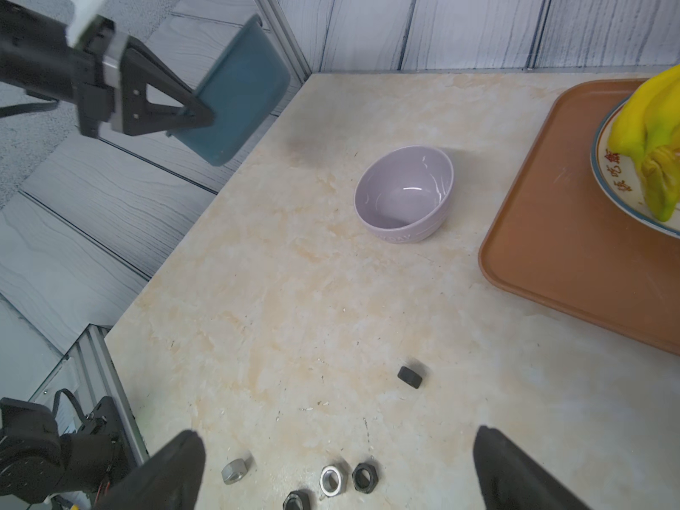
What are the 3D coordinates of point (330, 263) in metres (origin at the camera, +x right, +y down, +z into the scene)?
(-0.013, 0.013, 0.397)

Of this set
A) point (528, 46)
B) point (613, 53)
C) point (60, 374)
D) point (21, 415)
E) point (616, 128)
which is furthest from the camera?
point (60, 374)

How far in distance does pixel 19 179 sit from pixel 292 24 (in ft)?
1.862

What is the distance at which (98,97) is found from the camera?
0.820ft

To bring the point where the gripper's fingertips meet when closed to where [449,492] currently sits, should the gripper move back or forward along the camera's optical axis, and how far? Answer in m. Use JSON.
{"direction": "forward", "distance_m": 0.135}

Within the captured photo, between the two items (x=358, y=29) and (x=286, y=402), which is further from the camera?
(x=358, y=29)

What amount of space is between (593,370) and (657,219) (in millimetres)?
128

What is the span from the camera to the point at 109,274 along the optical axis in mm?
571

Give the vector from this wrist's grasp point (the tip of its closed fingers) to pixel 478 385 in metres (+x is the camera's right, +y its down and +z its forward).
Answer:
(0.126, 0.056, 0.163)

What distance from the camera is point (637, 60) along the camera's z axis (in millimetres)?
346

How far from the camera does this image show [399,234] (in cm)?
30.6

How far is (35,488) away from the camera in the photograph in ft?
1.003

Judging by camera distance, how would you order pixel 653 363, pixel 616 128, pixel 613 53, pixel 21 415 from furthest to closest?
pixel 613 53 → pixel 21 415 → pixel 616 128 → pixel 653 363

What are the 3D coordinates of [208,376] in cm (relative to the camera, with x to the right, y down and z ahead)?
(-18.6, 16.1, 39.5)

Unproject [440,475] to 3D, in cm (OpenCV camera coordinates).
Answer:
(8.7, 17.7, 23.5)

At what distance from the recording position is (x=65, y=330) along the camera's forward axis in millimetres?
550

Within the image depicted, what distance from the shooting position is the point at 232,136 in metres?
0.334

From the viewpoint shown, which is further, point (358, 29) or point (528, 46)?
point (358, 29)

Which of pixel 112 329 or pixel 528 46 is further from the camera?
pixel 112 329

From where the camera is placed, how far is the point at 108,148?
0.518 meters

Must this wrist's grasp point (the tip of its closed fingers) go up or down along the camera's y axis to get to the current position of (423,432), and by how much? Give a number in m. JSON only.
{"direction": "down", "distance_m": 0.097}

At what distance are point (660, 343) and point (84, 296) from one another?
2.678ft

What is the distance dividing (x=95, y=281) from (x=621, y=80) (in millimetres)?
851

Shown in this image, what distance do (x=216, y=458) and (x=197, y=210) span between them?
474 mm

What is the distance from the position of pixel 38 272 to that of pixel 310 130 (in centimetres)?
54.1

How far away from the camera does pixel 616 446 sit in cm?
20.0

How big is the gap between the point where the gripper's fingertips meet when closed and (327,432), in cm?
23.4
